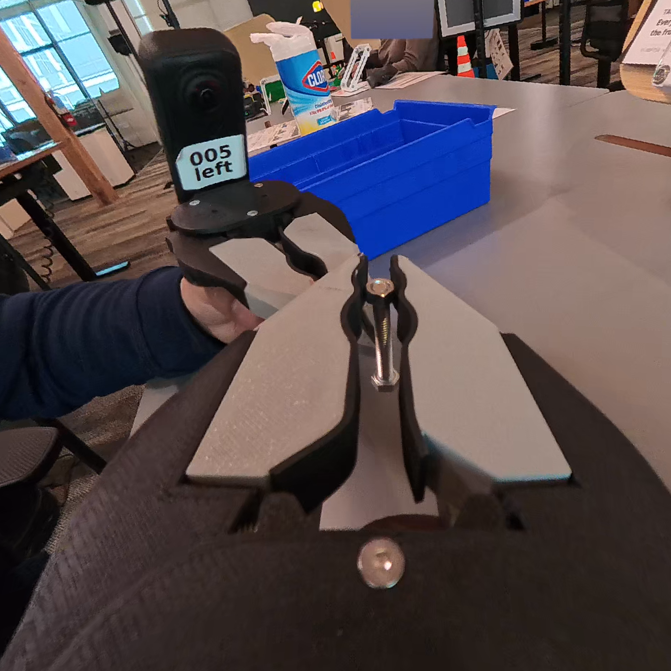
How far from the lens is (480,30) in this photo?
102.9 centimetres

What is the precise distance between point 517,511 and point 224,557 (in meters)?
0.042

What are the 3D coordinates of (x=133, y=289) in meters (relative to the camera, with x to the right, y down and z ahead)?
(-0.164, -0.042, 0.342)

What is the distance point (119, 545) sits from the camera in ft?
0.205

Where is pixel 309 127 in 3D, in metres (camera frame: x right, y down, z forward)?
(-0.048, -0.410, 0.727)

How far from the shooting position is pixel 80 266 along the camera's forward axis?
286.7 cm

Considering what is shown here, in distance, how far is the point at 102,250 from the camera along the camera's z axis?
3.483 m

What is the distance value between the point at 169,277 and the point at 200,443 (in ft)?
0.905

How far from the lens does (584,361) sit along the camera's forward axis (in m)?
0.230

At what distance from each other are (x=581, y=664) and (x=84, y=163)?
5.633m

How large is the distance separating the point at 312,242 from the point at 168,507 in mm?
151

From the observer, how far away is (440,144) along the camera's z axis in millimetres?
347

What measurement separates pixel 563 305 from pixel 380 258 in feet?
0.624

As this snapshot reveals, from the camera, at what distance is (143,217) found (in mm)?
3929

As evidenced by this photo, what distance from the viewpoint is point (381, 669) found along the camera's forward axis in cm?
4.5

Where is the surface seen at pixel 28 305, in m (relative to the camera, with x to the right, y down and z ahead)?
(-0.262, -0.031, 0.370)

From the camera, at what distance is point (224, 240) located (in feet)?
0.671

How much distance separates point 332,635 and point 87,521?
0.133ft
